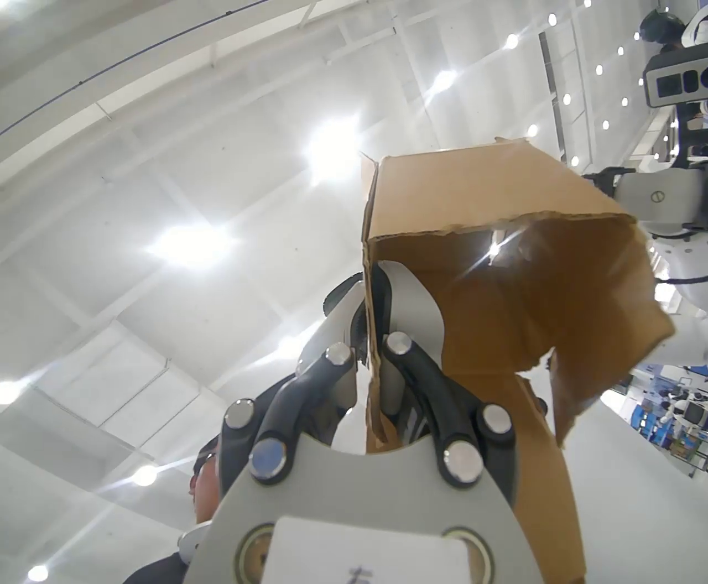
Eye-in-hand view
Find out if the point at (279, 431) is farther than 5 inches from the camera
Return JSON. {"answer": false}
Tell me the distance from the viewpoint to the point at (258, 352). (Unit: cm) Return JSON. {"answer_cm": 419.0}
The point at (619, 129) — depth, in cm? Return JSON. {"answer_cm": 463.4}
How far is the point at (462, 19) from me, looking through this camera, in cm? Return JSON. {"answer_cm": 345.4}
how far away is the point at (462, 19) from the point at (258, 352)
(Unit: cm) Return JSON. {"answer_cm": 569.0}
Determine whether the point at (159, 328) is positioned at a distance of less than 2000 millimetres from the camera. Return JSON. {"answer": false}
